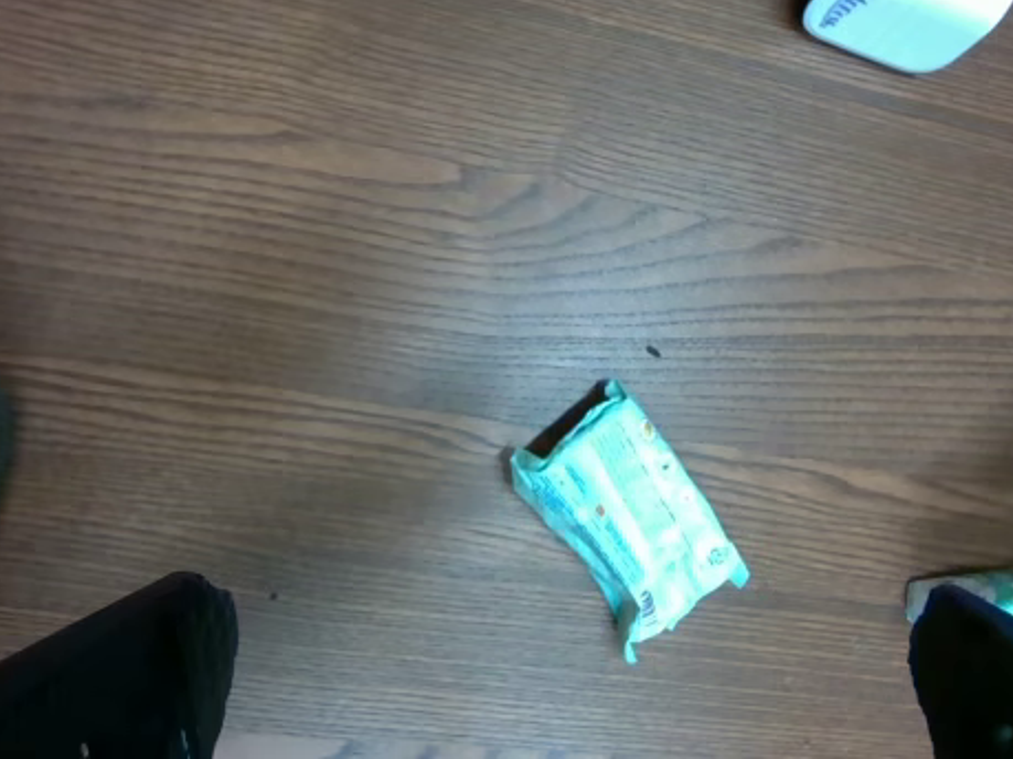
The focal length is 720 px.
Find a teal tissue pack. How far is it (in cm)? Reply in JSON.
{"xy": [601, 479], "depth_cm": 33.7}
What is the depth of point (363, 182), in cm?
34.6
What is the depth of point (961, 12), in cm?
34.9
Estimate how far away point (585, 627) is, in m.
0.36
